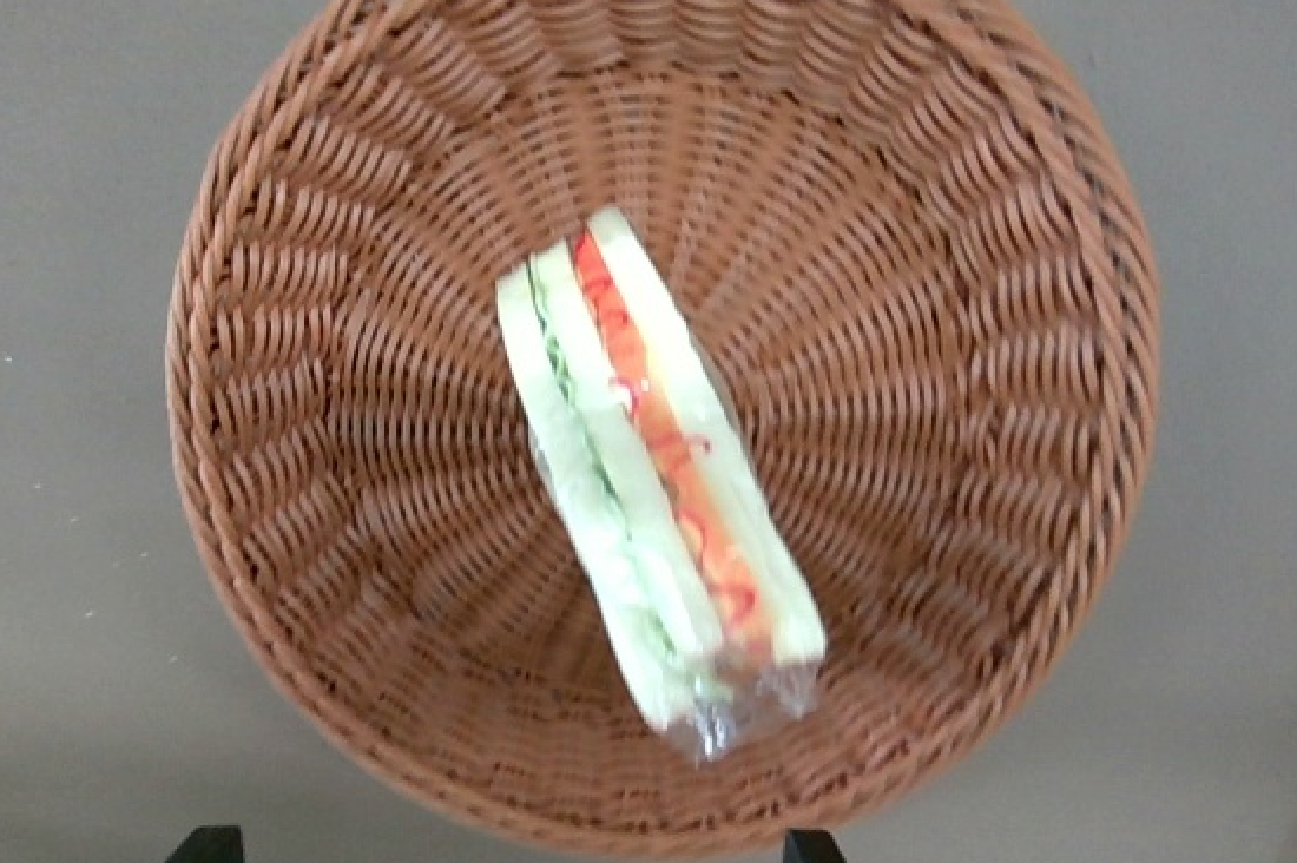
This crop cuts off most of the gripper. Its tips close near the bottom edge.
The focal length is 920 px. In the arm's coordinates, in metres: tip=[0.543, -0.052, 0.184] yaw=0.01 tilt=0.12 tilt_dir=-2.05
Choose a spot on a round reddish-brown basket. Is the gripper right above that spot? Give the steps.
Round reddish-brown basket: pixel (873, 189)
Spot straight below the gripper: (578, 569)
Gap right in the picture ~ 0.094 m
Gap up in the picture ~ 0.125 m
Picture right, in the arm's axes = (cos(yaw), sin(yaw)) = (cos(0.01), sin(0.01)) = (1.000, 0.010)
Picture up, in the arm's axes = (-sin(yaw), cos(yaw)) = (-0.010, 1.000)
Move = gap right * picture right + gap up * picture up = 0.094 * (1.000, 0.010) + 0.125 * (-0.010, 1.000) = (0.093, 0.126) m
New position = tip + move = (0.543, -0.052) + (0.093, 0.126) = (0.636, 0.074) m
Distance to move = sqrt(0.093**2 + 0.126**2) = 0.157 m
Lined up (within 0.02 m)? 0.157 >= 0.02, so no
